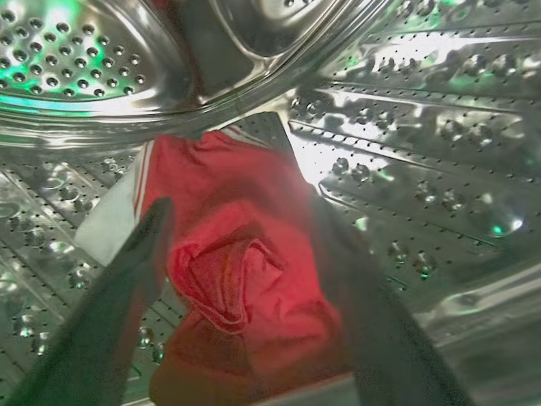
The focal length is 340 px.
Find the distance between the spot at pixel (252, 100) and the camera. [centimeters] Roughly is fine. 34
Distance of the spot at pixel (395, 48) from camera < 60 cm? Answer yes or no. yes
Tell me how far into the scene the spot at pixel (339, 52) sits, measured from the camera. [centimeters] Roughly is fine. 32
Give me the range from the camera to the spot at pixel (509, 1). [centimeters] Roughly is fine. 24
Estimate how far from the lens the spot at pixel (319, 89) is. [centimeters] Roughly is fine. 32
The spot at pixel (374, 20) is how far from the camera (centimeters)? Roughly is fine. 30
Compute the depth of the spot at pixel (414, 13) in camera coordinates. [centimeters] Roughly is fine. 28
